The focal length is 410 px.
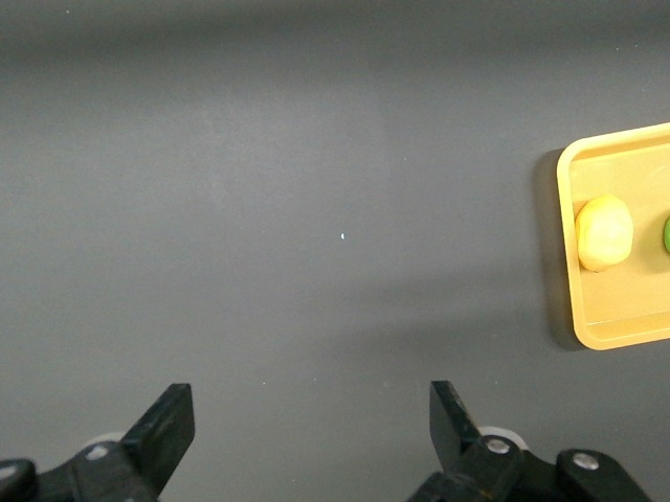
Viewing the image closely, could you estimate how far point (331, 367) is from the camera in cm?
53.1

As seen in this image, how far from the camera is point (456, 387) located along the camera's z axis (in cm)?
53.7

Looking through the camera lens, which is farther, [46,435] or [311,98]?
[46,435]

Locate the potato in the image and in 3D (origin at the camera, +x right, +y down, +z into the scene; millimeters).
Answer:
(604, 233), at (303, -25, 457)

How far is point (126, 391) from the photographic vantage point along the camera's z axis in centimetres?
53.0

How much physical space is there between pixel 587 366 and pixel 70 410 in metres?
0.689

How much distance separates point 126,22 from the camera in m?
0.478

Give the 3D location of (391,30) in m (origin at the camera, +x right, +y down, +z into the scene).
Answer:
(0.063, -0.270, 0.484)

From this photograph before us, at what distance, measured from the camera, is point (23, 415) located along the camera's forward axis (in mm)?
532

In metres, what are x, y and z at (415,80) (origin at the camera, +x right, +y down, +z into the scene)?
(0.093, -0.213, 0.490)

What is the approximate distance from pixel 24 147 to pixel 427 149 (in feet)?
1.622

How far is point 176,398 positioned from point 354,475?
48.8cm

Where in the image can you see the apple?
(666, 234)

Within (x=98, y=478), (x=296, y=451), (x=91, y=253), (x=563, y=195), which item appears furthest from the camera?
(x=296, y=451)

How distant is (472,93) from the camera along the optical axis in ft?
1.618

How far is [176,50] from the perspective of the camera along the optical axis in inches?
19.01

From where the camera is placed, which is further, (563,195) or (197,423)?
(197,423)

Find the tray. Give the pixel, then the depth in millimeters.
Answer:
[586, 314], 520 millimeters

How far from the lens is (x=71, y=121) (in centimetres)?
49.0

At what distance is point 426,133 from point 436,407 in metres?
0.418
